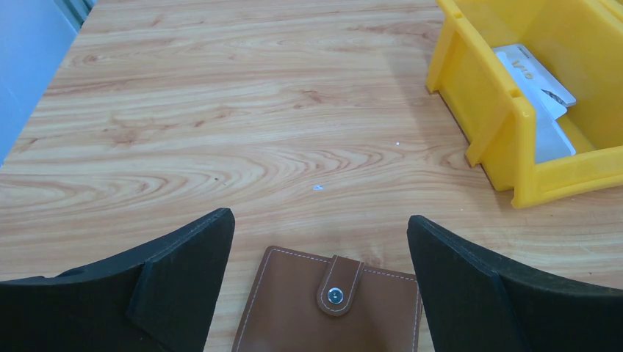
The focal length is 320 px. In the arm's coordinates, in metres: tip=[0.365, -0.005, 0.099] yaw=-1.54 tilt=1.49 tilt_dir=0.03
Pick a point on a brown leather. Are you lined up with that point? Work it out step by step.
Brown leather: pixel (289, 323)
Where the gripper would land if lowered straight down: (323, 268)
Error right in the picture ≈ -0.020 m
Error up in the picture ≈ -0.032 m
Picture right, in the arm's axes = (cos(yaw), sin(yaw)) = (cos(-1.54), sin(-1.54)) = (0.031, -1.000)
Picture up, in the arm's axes = (-sin(yaw), cos(yaw)) = (1.000, 0.031)
Move = error right × picture right + error up × picture up = -0.020 × (0.031, -1.000) + (-0.032) × (1.000, 0.031) = (-0.033, 0.019) m
Goal = tip + move = (0.365, -0.005) + (-0.033, 0.019) = (0.332, 0.014) m
Length of the move = √((-0.033)² + 0.019²) = 0.038 m
Lined up (within 0.02 m)? 0.038 ≥ 0.02, so no
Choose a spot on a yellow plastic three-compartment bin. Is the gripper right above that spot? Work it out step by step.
Yellow plastic three-compartment bin: pixel (567, 29)
Where the gripper would land if lowered straight down: (323, 268)
Error right in the picture ≈ 0.211 m
Error up in the picture ≈ 0.193 m
Picture right, in the arm's axes = (cos(yaw), sin(yaw)) = (cos(-1.54), sin(-1.54)) = (0.031, -1.000)
Picture up, in the arm's axes = (-sin(yaw), cos(yaw)) = (1.000, 0.031)
Move = error right × picture right + error up × picture up = 0.211 × (0.031, -1.000) + 0.193 × (1.000, 0.031) = (0.200, -0.205) m
Goal = tip + move = (0.365, -0.005) + (0.200, -0.205) = (0.565, -0.210) m
Length of the move = √(0.200² + (-0.205)²) = 0.286 m
Lined up (within 0.02 m)? 0.286 ≥ 0.02, so no
